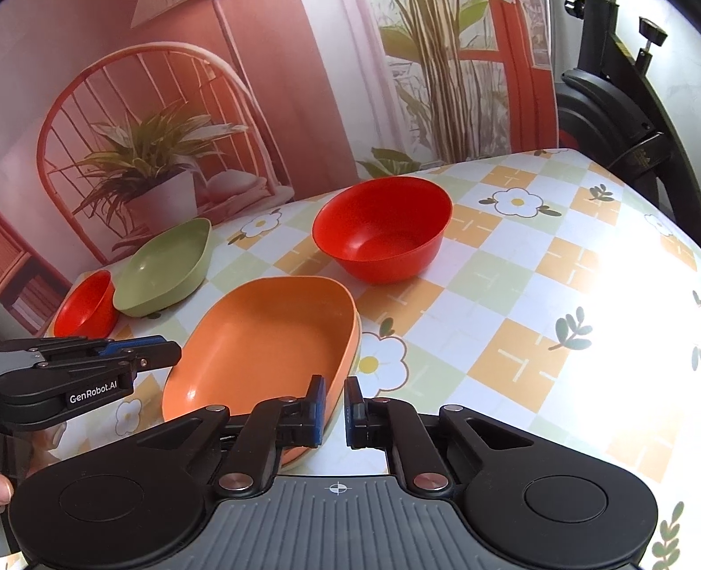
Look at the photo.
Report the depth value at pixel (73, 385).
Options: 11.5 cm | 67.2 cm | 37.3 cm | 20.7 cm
11.5 cm
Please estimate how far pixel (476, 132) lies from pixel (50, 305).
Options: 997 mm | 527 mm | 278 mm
997 mm
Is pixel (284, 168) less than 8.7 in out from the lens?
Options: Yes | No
No
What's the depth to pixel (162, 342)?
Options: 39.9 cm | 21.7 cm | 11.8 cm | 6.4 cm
21.7 cm
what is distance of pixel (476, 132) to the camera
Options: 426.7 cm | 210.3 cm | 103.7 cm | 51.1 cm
51.1 cm
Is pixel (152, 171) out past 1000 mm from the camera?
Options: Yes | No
No
